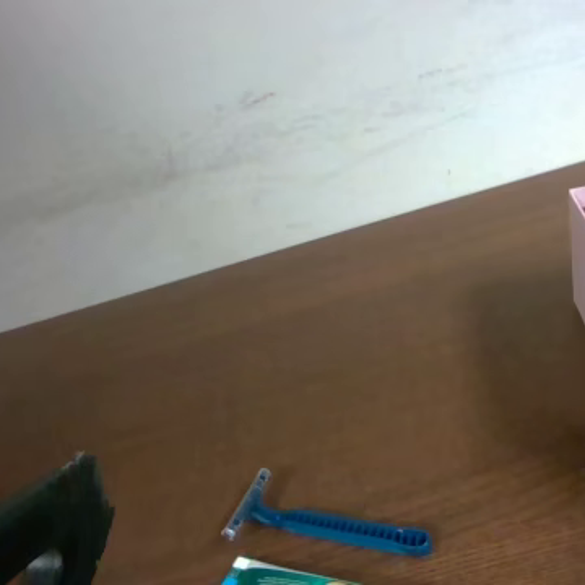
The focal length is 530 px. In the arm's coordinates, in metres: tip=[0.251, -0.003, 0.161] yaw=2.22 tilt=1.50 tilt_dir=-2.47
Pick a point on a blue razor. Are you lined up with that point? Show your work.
Blue razor: at (390, 538)
Going straight down, the gripper lands: below the image
Gap right in the image ≈ -0.028 m
Gap up in the image ≈ 0.104 m
Image right, in the arm's axes = (cos(yaw), sin(yaw)) = (cos(2.22), sin(2.22)) = (-0.605, 0.797)
Image up, in the arm's axes = (-sin(yaw), cos(yaw)) = (-0.797, -0.605)
Move = gap right · image right + gap up · image up = -0.028 · (-0.605, 0.797) + 0.104 · (-0.797, -0.605) = (-0.066, -0.085) m
New position = tip + move = (0.251, -0.003) + (-0.066, -0.085) = (0.185, -0.088) m
Distance to move = √((-0.066)² + (-0.085)²) = 0.108 m
Lined up (within 0.02 m)? 0.108 ≥ 0.02, so no
